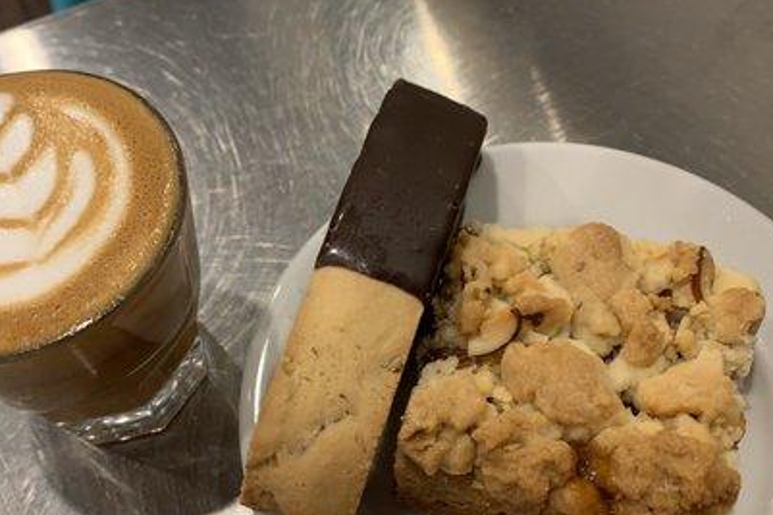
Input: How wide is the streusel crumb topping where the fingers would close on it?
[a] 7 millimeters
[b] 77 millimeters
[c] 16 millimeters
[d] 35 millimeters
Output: b
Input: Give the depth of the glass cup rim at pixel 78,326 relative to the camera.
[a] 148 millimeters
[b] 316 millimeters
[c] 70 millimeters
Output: b
